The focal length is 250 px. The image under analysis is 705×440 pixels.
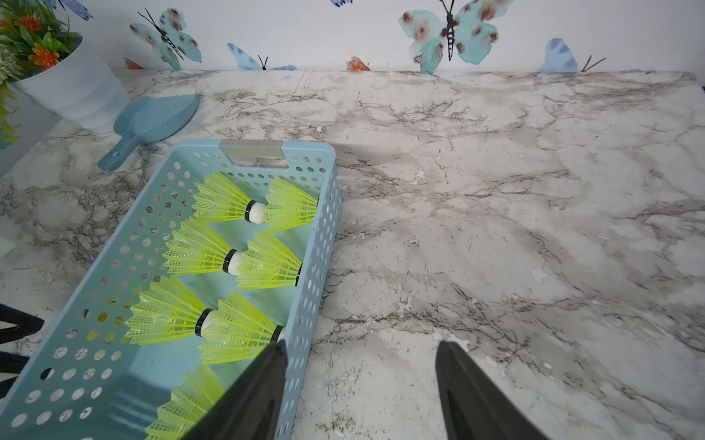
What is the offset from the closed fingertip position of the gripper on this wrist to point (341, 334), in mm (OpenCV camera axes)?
(-14, 59, 154)

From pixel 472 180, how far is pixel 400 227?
110 mm

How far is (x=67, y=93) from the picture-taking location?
0.40 meters

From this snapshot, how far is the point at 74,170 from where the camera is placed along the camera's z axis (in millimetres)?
437

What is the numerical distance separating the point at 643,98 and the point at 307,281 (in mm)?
491

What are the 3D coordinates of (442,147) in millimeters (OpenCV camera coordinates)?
(123, -93, 343)

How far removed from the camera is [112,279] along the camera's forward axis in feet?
0.76

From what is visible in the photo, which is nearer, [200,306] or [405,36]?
[200,306]

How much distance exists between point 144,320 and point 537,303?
0.37 metres

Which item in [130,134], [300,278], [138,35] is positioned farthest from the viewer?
[138,35]

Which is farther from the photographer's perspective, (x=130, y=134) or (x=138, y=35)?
(x=138, y=35)

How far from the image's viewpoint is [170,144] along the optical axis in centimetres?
43.4

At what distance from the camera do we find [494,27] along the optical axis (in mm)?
359

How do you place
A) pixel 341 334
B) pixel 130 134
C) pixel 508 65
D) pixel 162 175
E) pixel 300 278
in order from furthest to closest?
pixel 130 134
pixel 508 65
pixel 162 175
pixel 341 334
pixel 300 278

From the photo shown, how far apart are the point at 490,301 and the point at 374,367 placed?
0.13 metres

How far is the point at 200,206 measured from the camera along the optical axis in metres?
0.29

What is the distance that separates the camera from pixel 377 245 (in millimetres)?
289

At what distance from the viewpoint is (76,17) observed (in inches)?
20.12

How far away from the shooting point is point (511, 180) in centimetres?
30.3

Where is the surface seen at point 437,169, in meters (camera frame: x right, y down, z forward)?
(0.110, -0.061, 0.327)

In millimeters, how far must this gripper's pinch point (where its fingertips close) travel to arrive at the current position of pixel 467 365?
40

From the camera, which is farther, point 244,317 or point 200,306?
point 200,306

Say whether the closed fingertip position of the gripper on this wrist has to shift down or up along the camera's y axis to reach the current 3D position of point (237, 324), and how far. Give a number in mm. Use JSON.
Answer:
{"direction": "down", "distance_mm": 37}

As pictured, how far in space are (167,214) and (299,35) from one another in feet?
1.17

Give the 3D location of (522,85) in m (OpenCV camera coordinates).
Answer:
(0.258, -0.191, 0.377)

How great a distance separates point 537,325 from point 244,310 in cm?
27.4

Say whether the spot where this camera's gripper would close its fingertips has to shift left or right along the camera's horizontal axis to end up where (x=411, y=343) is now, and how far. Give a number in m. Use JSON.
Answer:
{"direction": "right", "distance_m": 0.055}
